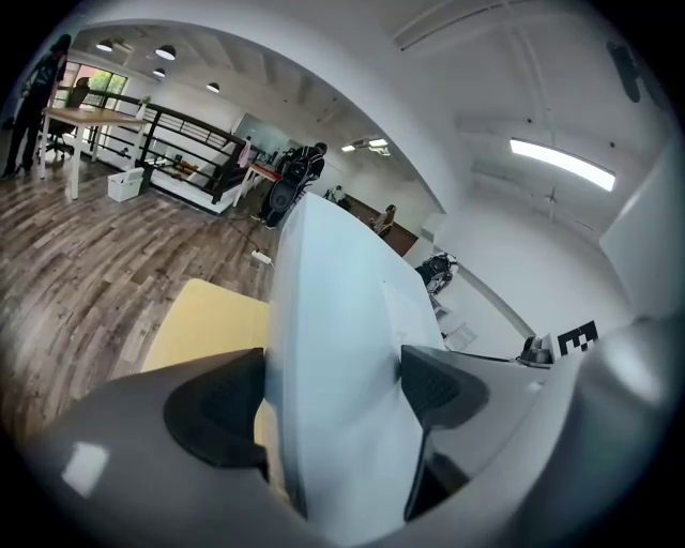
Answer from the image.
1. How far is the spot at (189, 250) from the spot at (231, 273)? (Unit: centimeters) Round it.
45 cm.
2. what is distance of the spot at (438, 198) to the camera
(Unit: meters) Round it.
2.70 m.
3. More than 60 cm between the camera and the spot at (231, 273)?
Yes.
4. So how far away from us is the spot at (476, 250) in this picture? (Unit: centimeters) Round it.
253 cm.
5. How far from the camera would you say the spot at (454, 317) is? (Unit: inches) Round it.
101 in.
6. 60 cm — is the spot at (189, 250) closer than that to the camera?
No.
